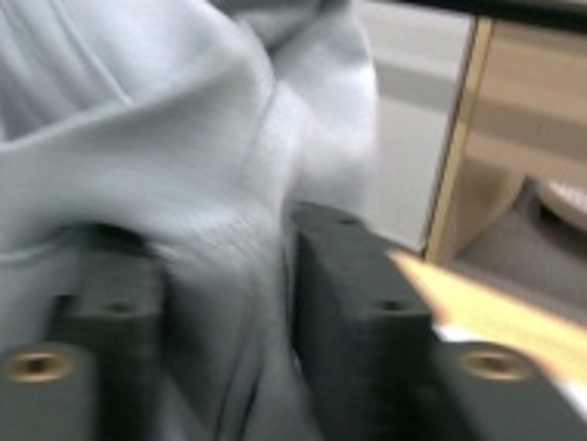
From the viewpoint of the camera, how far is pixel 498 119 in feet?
4.81

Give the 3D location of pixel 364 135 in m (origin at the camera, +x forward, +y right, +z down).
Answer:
(0.138, 0.013, -0.017)

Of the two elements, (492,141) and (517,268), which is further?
(517,268)

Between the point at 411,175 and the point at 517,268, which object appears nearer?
the point at 411,175

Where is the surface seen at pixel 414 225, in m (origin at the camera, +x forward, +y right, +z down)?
(1.614, 0.266, 0.010)

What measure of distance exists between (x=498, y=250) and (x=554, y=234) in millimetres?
207

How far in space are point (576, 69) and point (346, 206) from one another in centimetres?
134.2

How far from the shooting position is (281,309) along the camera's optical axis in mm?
99

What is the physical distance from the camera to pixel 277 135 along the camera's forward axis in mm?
103

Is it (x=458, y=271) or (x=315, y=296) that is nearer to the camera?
(x=315, y=296)

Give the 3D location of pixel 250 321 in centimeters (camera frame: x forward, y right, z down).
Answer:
(9.4, -0.6, 1.4)

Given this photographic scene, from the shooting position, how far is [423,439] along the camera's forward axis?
7.9cm

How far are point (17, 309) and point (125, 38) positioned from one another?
0.165 feet

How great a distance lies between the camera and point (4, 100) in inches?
3.75

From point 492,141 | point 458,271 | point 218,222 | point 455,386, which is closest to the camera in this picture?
point 455,386

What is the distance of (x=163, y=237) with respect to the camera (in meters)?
0.09

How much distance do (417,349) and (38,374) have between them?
0.138 feet

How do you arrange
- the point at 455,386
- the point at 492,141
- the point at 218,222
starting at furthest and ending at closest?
1. the point at 492,141
2. the point at 218,222
3. the point at 455,386

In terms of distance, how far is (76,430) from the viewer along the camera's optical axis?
0.191 ft

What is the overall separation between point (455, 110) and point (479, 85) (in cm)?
6.7

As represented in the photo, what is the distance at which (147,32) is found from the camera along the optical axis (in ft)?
0.30

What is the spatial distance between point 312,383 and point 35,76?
5.8cm

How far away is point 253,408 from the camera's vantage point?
9.7cm
